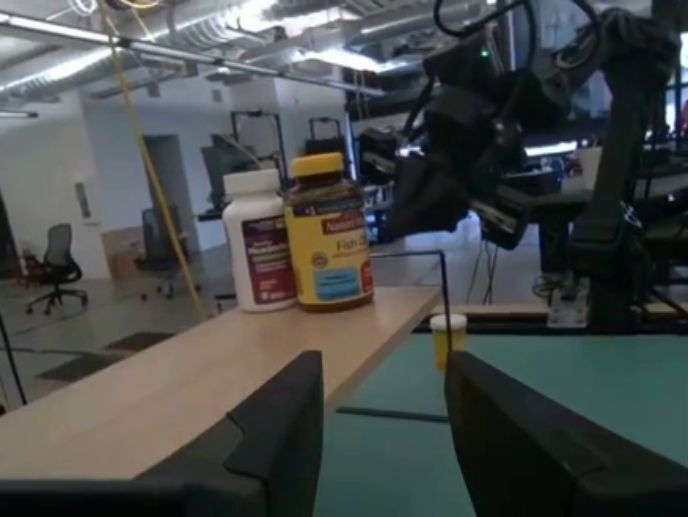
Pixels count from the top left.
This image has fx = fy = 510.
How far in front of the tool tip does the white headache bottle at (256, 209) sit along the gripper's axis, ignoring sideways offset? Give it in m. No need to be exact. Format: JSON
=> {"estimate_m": 0.37}
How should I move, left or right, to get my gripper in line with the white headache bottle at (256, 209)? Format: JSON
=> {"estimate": "left"}
